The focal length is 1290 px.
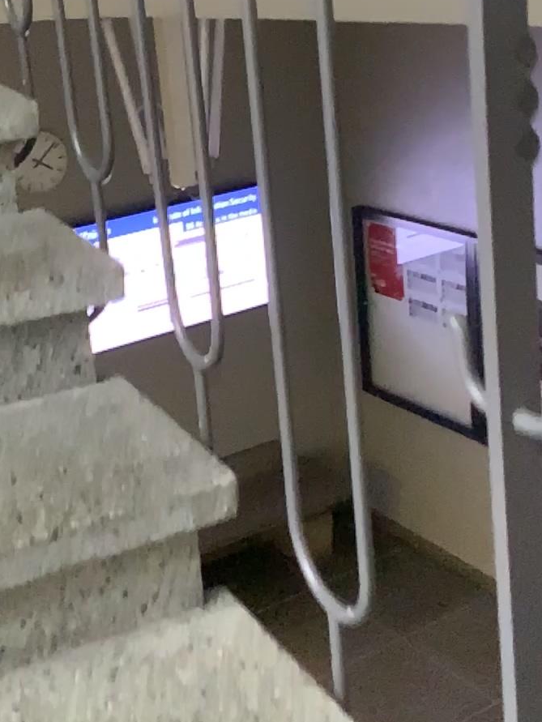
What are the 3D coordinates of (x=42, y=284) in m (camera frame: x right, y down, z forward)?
(-0.28, -0.09, 1.55)

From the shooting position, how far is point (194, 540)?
1.42 meters

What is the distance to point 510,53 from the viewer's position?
2.75 feet

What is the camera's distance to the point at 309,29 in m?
1.08

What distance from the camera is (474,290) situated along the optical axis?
0.93 meters

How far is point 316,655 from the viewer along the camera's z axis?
4.44ft

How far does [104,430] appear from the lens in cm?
149

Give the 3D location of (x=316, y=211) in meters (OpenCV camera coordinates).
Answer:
(0.04, -0.13, 1.15)

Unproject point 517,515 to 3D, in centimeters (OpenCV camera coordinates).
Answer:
(18, 11, 96)

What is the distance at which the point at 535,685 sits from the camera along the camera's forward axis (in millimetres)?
1001

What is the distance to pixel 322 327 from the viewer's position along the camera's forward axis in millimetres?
1170

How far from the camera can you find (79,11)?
69.8 inches
